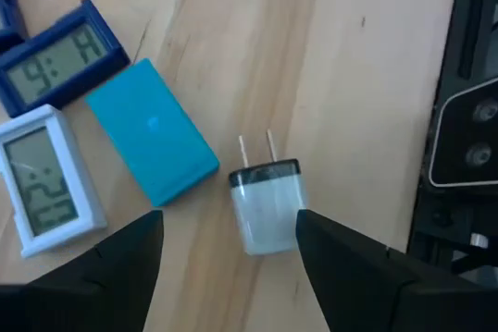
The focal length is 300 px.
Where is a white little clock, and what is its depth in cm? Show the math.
Location: (46, 179)
Edges: (19, 116), (66, 243)
Apparent size = sqrt((66 - 19)**2 + (243 - 116)**2) = 135 px
Actual size ~ 6.2 cm
Distance from the camera = focal length * actual size / apparent size = 300 * 6.2 / 135 = 13.8 cm
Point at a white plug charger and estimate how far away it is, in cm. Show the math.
Location: (269, 207)
Edges: (232, 200), (301, 186)
Apparent size = sqrt((301 - 232)**2 + (200 - 186)**2) = 70 px
Actual size ~ 2.8 cm
Distance from the camera = focal length * actual size / apparent size = 300 * 2.8 / 70 = 12.0 cm
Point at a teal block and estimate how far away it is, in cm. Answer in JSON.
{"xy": [155, 130], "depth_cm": 13.4}
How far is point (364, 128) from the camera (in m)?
0.147
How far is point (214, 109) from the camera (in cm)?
15.0
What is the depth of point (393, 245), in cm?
13.8
